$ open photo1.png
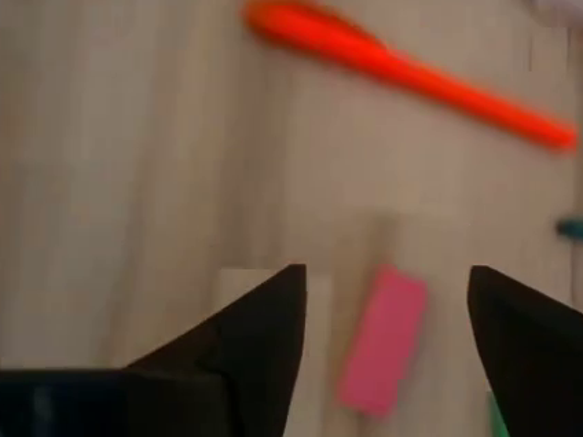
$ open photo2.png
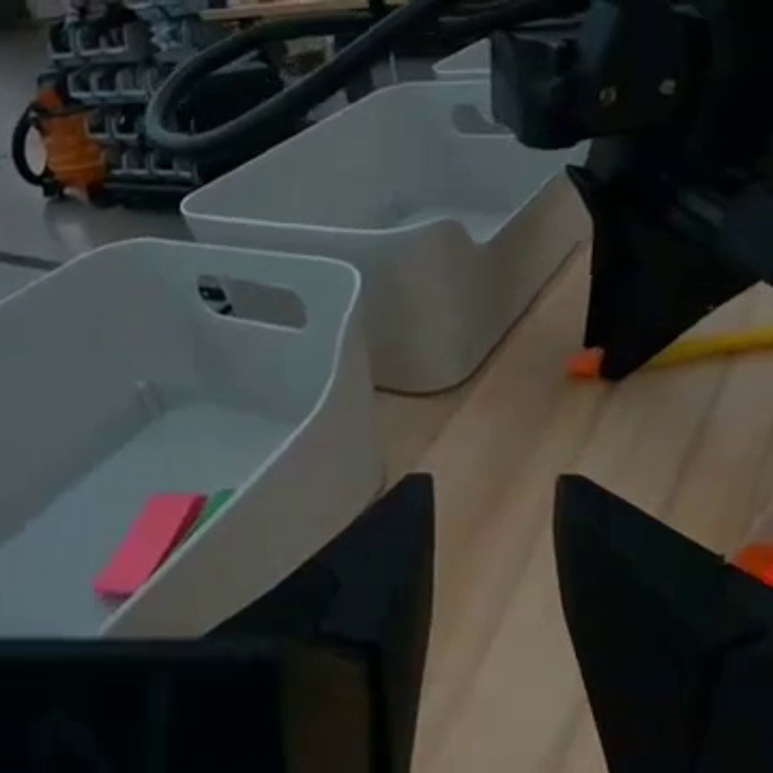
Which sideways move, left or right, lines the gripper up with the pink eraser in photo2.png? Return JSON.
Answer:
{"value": "left"}
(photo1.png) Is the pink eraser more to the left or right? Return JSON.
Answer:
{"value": "right"}
